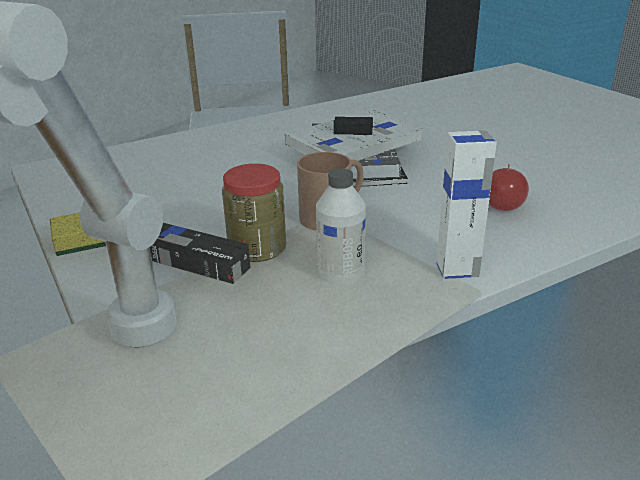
Q: Judging from the image, how far is the bottle near column 340, row 230 from the book near column 355, row 144?
A: 343 millimetres.
Q: Which is closest to the camera between the bottle near column 340, row 230 and pixel column 450, row 39?
A: The bottle near column 340, row 230.
Q: Which lies at a shorter distance from the camera: the box near column 465, row 203 or the book near column 355, row 144?
A: The box.
Q: In three-dimensional space, how far apart are the box near column 465, row 203 and pixel column 450, row 39?
A: 2023 millimetres.
Q: For this photo, is pixel column 139, row 224 or pixel column 269, row 63 closer to the camera?
A: Pixel column 139, row 224.
Q: Under 1100 millimetres from the camera, pixel column 623, row 4?
A: No.
Q: For the log: distance between pixel column 87, row 241 and pixel column 139, row 221?
A: 286 millimetres.
Q: For this image, determine the depth of pixel column 87, row 241.
A: 896 millimetres.
